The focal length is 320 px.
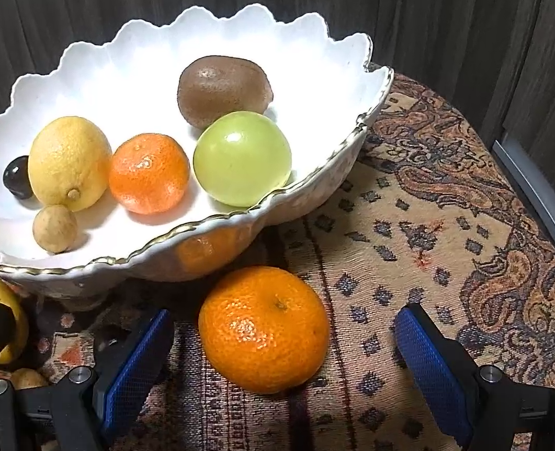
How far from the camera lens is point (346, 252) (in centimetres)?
15.5

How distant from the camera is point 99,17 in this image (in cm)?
49.6

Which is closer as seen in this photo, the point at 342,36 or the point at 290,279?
the point at 290,279

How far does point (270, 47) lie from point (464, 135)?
0.582 feet

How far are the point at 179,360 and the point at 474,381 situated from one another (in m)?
0.11

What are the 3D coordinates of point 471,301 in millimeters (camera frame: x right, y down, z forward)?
(92, 37, 132)

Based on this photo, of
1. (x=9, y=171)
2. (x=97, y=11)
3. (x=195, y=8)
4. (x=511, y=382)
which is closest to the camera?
(x=511, y=382)

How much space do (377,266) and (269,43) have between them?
0.20 meters

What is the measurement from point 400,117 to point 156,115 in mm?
200

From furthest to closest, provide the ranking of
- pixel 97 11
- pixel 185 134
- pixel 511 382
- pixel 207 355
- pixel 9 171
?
pixel 97 11, pixel 185 134, pixel 9 171, pixel 207 355, pixel 511 382

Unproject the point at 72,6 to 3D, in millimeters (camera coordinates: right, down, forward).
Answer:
(-438, -459, 460)

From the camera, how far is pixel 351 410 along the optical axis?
0.11m

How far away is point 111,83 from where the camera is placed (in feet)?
0.82

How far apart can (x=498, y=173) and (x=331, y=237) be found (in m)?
0.14

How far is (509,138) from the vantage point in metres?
0.32

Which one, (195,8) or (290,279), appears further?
(195,8)

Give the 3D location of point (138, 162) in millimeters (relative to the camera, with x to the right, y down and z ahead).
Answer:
(-70, -31, 149)

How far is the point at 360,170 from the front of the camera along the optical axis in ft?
0.65

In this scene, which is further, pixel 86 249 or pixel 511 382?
pixel 86 249

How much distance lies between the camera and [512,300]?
0.423 ft

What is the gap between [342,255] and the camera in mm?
155

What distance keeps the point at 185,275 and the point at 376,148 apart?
0.16 m

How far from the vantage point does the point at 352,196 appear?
0.595ft
